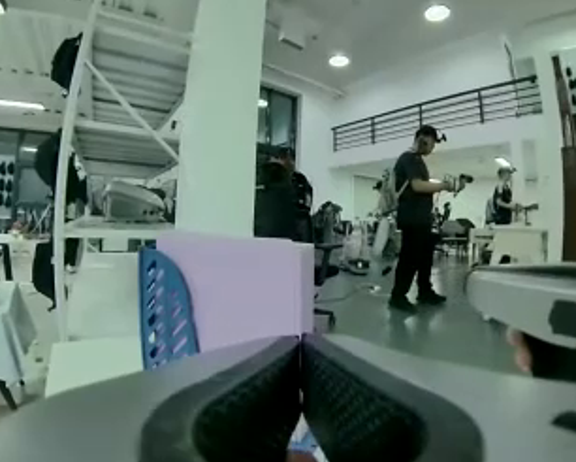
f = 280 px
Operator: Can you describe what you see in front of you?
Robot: Beyond my gripper's dark textured fingers I see a blue slotted plastic item beside a pale purple panel, with a pillar, metal shelves and a few people standing in a large bright workspace behind them.
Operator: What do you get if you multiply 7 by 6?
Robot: Multiplying 7 by 6 gives 42.
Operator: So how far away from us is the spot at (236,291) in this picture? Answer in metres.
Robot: 0.29 meters
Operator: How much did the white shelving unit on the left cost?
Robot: I can't tell what the shelving unit cost just from looking at it.
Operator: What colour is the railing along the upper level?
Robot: The railing is black.
